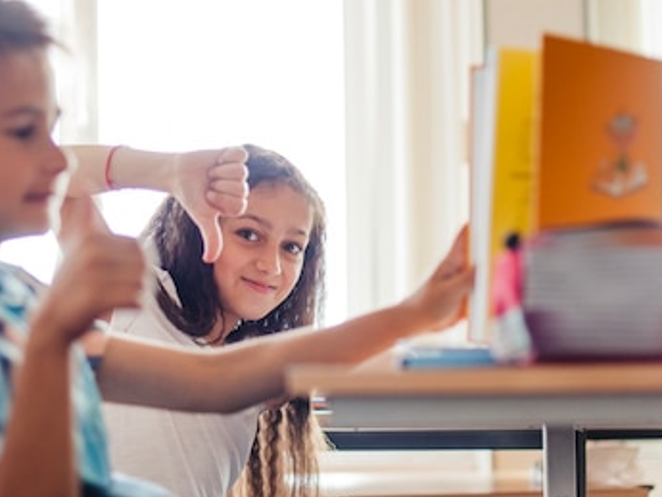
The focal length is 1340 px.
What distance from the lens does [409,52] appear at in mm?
3740

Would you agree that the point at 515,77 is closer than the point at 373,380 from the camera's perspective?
No

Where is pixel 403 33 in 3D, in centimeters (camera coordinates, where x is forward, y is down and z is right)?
(374, -60, 20)

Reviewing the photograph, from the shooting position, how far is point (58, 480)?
0.86 m

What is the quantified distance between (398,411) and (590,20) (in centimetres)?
295

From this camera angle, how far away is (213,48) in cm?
390

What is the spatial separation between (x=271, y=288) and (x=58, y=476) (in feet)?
3.66

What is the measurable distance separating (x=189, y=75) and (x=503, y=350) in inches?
116

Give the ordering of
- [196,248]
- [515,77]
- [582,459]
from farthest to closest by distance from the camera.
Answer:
1. [582,459]
2. [196,248]
3. [515,77]

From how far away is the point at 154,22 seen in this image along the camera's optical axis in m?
3.88

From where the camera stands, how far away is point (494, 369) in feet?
3.13

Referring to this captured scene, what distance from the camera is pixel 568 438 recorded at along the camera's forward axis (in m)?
2.46

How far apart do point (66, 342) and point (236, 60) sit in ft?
10.2

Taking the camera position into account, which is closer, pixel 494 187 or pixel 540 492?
pixel 494 187

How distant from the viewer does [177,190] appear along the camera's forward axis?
1.63m

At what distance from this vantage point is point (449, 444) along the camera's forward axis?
2.74m

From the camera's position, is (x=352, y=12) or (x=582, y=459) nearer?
(x=582, y=459)

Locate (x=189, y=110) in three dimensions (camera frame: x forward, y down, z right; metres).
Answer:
(3.84, -0.40, -0.41)

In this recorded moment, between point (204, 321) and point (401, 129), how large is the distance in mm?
1888

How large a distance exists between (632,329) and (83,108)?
2.75 meters

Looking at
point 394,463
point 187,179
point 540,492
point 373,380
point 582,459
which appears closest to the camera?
point 373,380

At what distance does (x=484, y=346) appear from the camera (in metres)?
1.24

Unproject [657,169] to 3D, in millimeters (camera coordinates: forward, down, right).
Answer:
(1139, -66, 274)
